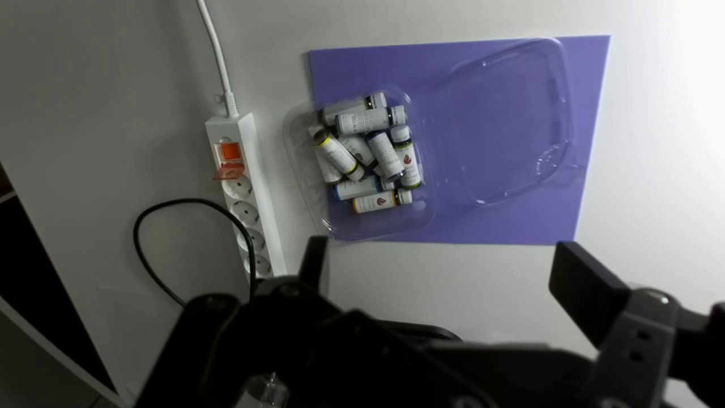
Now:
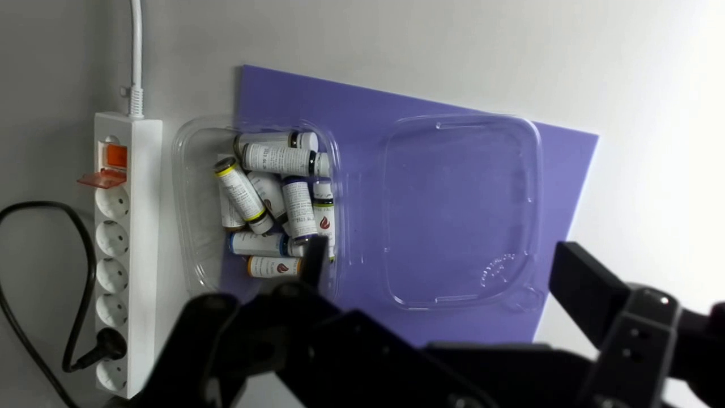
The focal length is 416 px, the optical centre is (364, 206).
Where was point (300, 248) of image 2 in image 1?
[391, 183]
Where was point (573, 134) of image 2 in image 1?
[589, 38]
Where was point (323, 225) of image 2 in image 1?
[406, 161]
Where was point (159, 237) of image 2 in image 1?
[273, 203]
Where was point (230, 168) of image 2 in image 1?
[327, 138]
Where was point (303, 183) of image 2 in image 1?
[384, 134]
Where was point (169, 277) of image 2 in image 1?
[288, 230]
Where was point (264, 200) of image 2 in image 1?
[355, 155]
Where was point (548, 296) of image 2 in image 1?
[588, 169]
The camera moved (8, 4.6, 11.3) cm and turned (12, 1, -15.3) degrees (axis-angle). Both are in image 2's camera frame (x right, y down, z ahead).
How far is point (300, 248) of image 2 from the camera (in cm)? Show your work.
Same point in image 1: (391, 183)
Lens distortion: small
With the camera's turn undone = (391, 183) rotated by (-12, -1, 15.3) degrees = (378, 277)
Parallax in x = 378 - 300 = 78 px
Pixels from centre = 378 - 364 = 14 px
Depth = (focal length · move right - pixels from centre · move ahead) / parallax = (416 · 8 - 14 · 11.3) / 78 = (3328 - 158.2) / 78 = 3169.8 / 78 = 40.6 cm
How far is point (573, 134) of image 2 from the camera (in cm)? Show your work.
Same point in image 1: (589, 38)
Lens distortion: small
With the camera's turn undone = (589, 38) rotated by (-12, -1, 15.3) degrees = (593, 192)
Parallax in y = 192 - 134 = 58 px
Pixels from centre = 192 - 206 = -14 px
Depth = (focal length · move down - pixels from centre · move ahead) / parallax = (416 · 4.6 - (-14) · 11.3) / 58 = (1913.6 - (-158.2)) / 58 = 2071.8 / 58 = 35.7 cm
